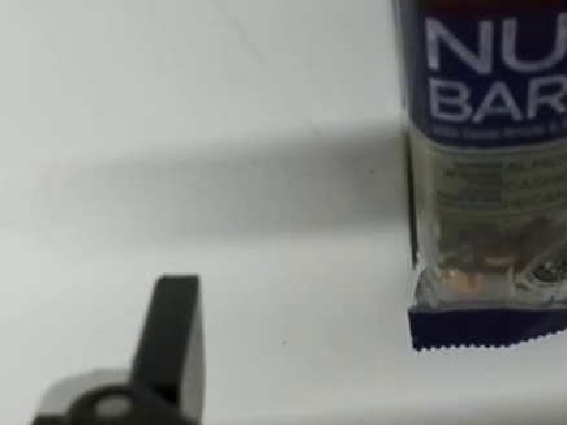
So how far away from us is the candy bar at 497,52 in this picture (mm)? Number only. 155
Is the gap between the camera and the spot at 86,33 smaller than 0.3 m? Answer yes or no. yes
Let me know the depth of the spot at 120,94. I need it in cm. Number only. 18.4
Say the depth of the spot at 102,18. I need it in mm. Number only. 169
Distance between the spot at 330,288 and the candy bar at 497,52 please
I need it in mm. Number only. 101
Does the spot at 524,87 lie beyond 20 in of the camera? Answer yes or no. no
